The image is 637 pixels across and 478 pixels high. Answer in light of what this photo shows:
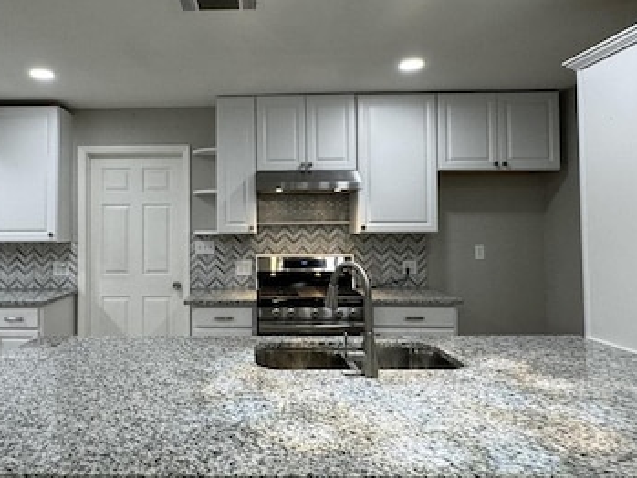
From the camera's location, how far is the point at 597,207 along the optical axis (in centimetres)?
211

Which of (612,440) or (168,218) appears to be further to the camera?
(168,218)

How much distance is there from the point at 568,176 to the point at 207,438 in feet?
11.7

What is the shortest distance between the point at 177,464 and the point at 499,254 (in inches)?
142

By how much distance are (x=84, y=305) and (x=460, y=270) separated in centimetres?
296

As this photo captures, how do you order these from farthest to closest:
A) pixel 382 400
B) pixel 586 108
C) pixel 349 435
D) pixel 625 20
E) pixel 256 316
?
pixel 256 316
pixel 625 20
pixel 586 108
pixel 382 400
pixel 349 435

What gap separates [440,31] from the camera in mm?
2579

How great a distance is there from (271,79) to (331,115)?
582mm

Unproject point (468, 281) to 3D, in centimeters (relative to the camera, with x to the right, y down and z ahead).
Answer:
(109, 32, 413)

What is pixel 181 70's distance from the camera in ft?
9.54

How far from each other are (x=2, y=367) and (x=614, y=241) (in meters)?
2.16

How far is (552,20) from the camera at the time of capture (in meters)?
2.53

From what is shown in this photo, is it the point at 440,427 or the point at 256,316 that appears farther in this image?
the point at 256,316

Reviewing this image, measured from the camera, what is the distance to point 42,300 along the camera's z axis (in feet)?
10.8

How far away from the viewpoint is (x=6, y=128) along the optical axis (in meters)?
3.38

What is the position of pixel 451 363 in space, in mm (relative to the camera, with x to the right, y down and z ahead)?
(423, 414, 1814)

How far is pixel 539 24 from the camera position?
2.56 m

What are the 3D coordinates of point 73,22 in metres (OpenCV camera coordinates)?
(-1.13, -0.99, 2.12)

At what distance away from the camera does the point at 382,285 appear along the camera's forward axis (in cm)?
399

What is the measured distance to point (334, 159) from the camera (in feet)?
11.8

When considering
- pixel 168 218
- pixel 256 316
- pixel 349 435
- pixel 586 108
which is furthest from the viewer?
pixel 168 218

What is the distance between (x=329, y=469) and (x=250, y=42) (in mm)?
2168

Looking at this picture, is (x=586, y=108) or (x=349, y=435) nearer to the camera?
(x=349, y=435)
